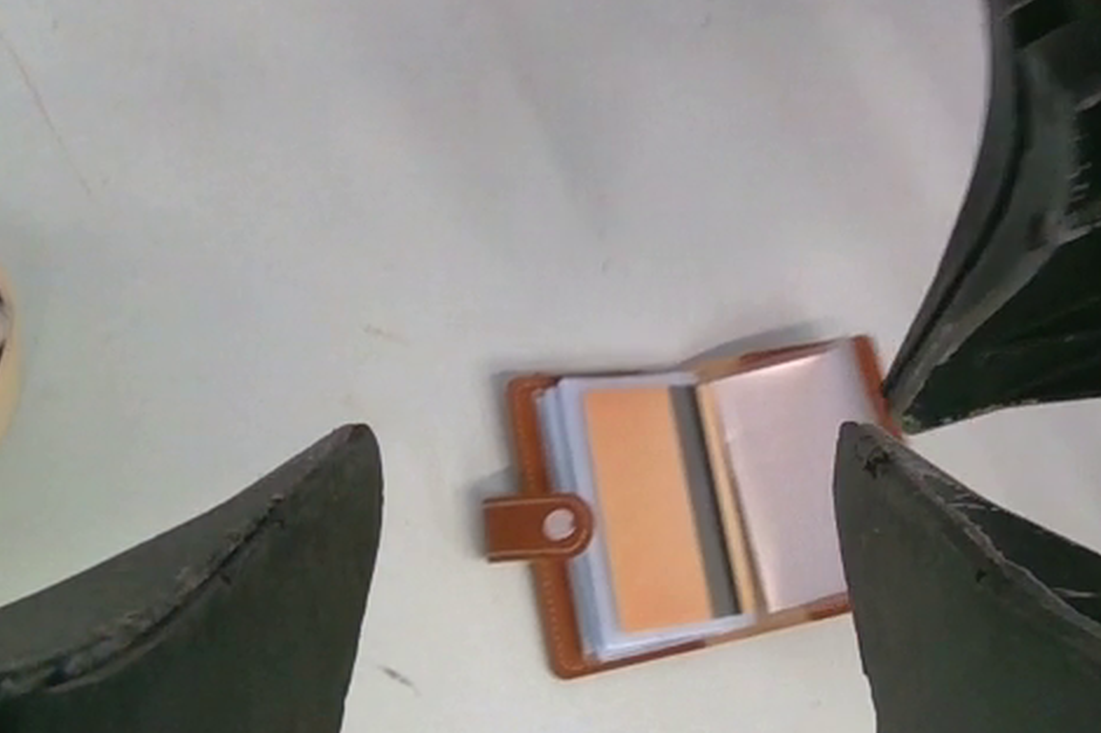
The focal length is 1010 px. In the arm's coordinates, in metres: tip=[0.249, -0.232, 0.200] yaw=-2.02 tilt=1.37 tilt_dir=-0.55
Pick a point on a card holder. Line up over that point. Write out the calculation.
Card holder: at (539, 521)
Where the gripper would land: (334, 642)
Error right in the image ≈ 0.054 m
Error up in the image ≈ 0.037 m
Image right, in the arm's axes = (cos(yaw), sin(yaw)) = (cos(-2.02), sin(-2.02)) = (-0.434, -0.901)
Image up, in the arm's axes = (-sin(yaw), cos(yaw)) = (0.901, -0.434)
Move = error right · image right + error up · image up = 0.054 · (-0.434, -0.901) + 0.037 · (0.901, -0.434) = (0.010, -0.065) m
Target = tip + move = (0.249, -0.232) + (0.010, -0.065) = (0.259, -0.297) m
Length of the move = √(0.010² + (-0.065)²) = 0.066 m
Lined up before moving (within 0.02 m)? 0.066 ≥ 0.02, so no
